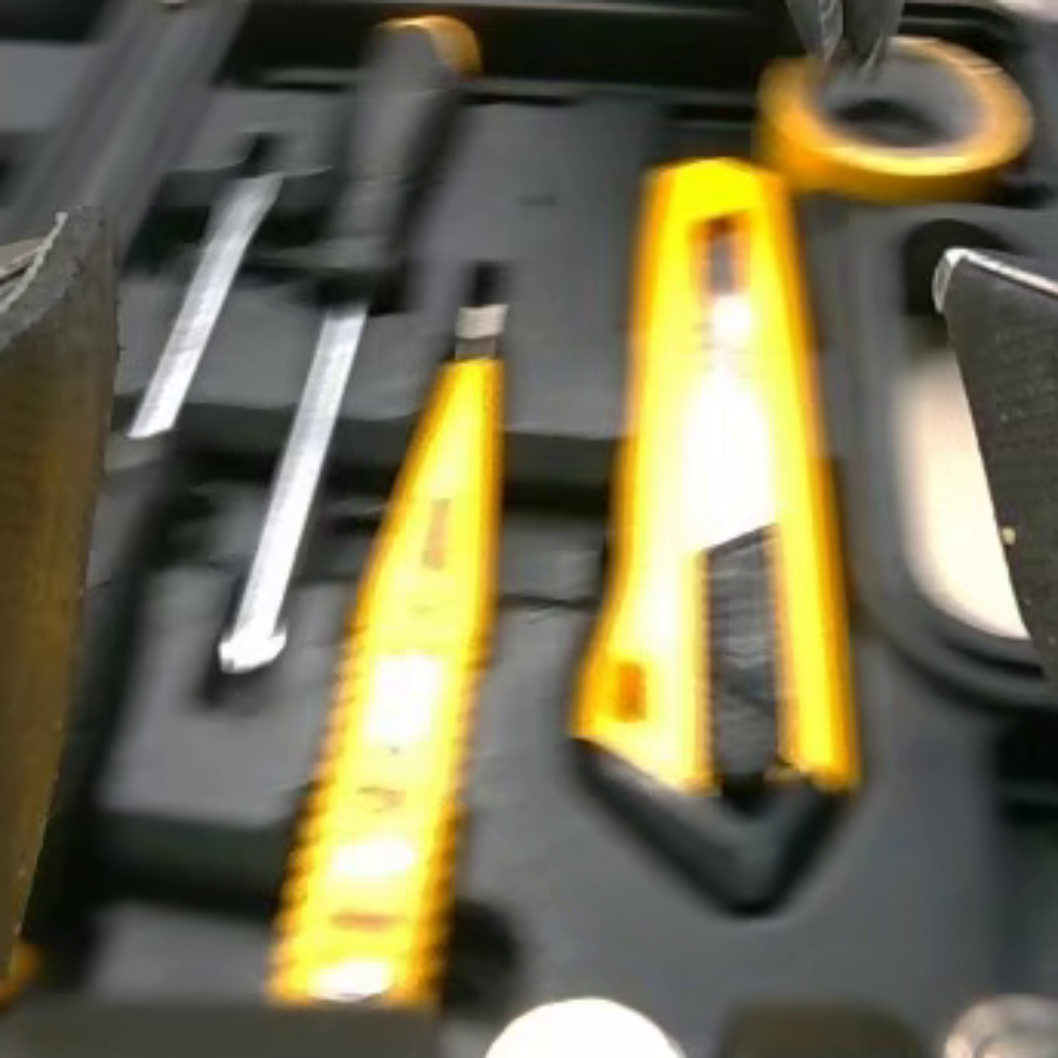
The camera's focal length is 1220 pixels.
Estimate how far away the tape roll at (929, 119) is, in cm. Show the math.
Real span: about 5.3 cm
Endpoints: (764, 119), (1031, 119)
Apparent span = 1031 - 764 = 267 px
Distance from the camera = focal length * real span / apparent span = 1220 * 5.3 / 267 = 24.2 cm
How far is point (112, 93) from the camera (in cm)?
26.7
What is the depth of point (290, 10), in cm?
28.9
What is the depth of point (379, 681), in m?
0.175
